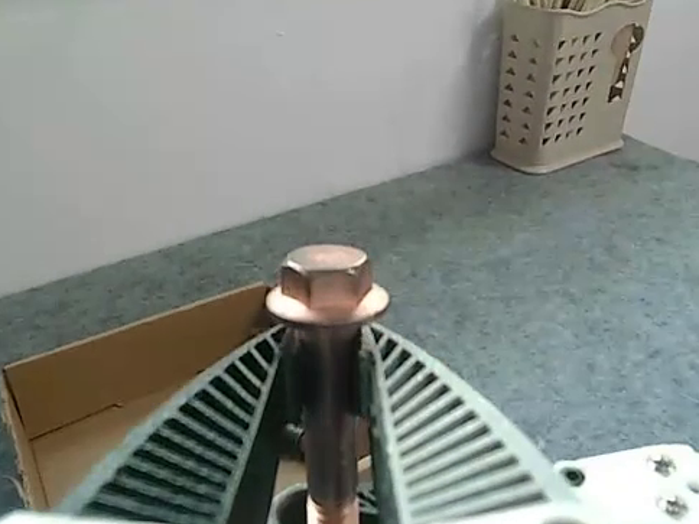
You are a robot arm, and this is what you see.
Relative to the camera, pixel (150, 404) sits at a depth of 38 cm.
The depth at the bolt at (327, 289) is 12 cm.
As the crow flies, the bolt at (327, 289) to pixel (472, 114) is 60 cm.
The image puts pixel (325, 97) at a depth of 56 cm.
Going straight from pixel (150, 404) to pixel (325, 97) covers 30 cm.
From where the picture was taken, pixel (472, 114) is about 68 cm away.
